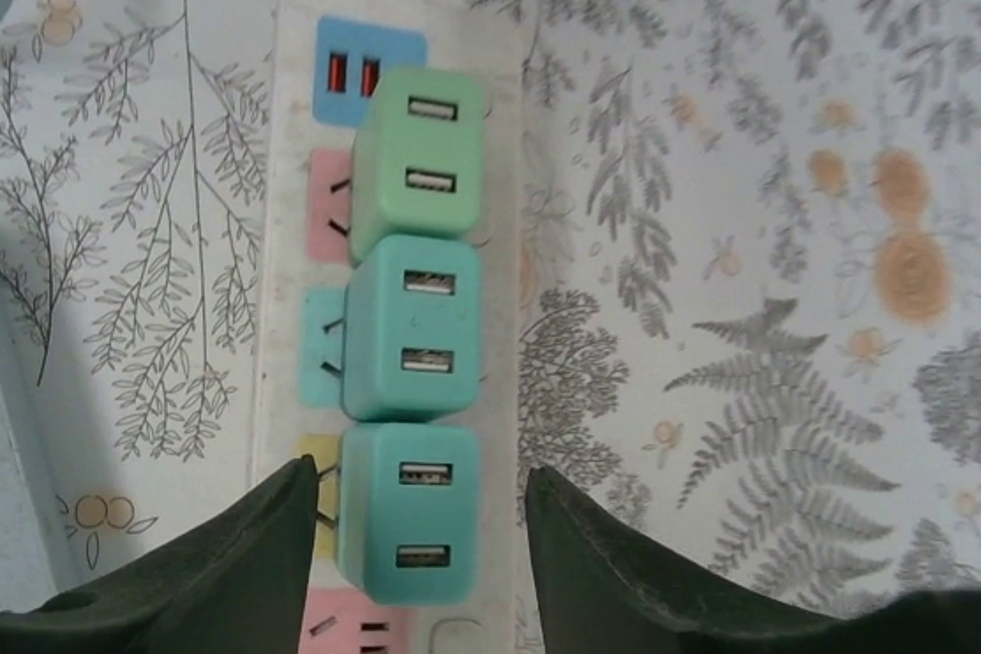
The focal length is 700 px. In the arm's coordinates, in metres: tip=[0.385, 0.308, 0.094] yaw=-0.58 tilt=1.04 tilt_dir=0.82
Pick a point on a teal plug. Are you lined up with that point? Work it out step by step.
Teal plug: pixel (408, 473)
Spot straight below the gripper: (416, 479)
Offset right in the picture ≈ -0.002 m
Offset up in the picture ≈ 0.001 m
Picture right, in the arm's axes = (cos(yaw), sin(yaw)) = (cos(-0.58), sin(-0.58)) = (0.836, -0.548)
Picture up, in the arm's axes = (-sin(yaw), cos(yaw)) = (0.548, 0.836)
Move = offset right × picture right + offset up × picture up = -0.002 × (0.836, -0.548) + 0.001 × (0.548, 0.836) = (-0.001, 0.002) m
New position = tip + move = (0.385, 0.308) + (-0.001, 0.002) = (0.384, 0.310) m
Distance to move = √((-0.001)² + 0.002²) = 0.002 m
Lined up (within 0.02 m)? 0.002 < 0.02, so yes
